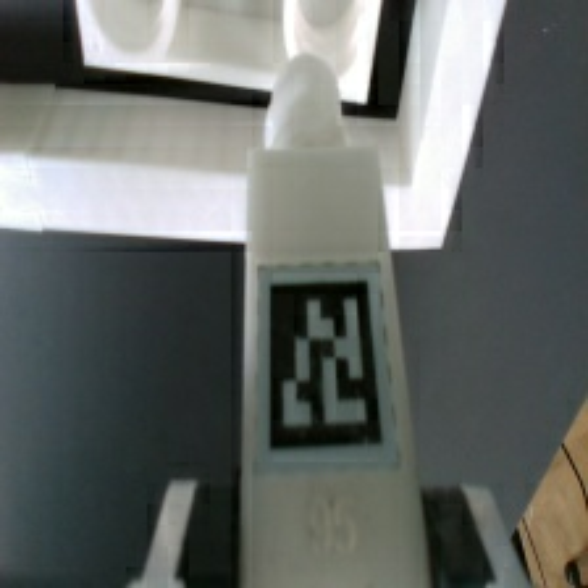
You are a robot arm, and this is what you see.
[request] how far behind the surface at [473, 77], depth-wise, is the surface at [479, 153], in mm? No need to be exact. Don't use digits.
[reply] Forty-nine millimetres
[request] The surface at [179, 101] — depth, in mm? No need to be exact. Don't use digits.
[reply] One hundred seventy-nine millimetres
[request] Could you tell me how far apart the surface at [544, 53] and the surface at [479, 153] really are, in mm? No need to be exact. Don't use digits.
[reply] Thirty-five millimetres
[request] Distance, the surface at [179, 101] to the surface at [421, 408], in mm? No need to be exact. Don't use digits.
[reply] One hundred eighty-nine millimetres
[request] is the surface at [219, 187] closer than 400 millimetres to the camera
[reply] Yes
